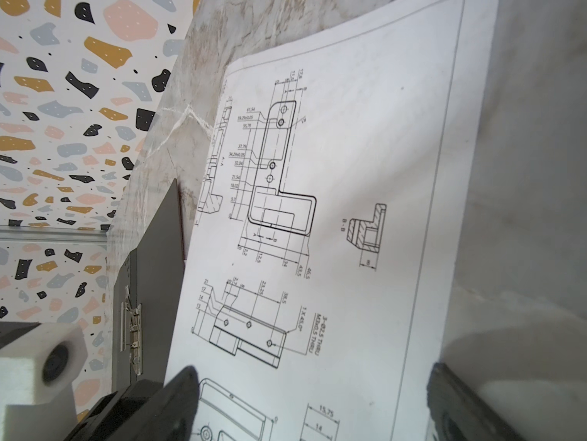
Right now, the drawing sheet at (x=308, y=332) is 43 millimeters from the gripper tips.
